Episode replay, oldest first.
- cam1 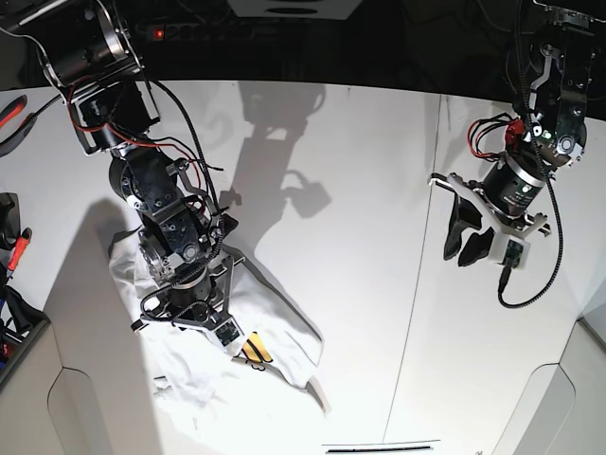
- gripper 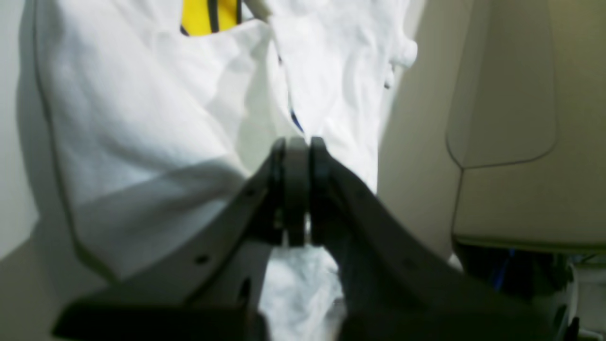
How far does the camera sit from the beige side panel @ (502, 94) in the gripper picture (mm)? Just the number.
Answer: 330
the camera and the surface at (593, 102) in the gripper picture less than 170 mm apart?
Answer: No
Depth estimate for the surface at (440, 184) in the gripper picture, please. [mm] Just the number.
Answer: 309
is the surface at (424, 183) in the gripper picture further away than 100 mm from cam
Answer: Yes
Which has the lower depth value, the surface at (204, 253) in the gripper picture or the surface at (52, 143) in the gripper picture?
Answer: surface at (204, 253) in the gripper picture
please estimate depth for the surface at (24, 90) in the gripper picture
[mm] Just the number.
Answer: 141
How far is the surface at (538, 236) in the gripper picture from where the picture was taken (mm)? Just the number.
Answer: 251
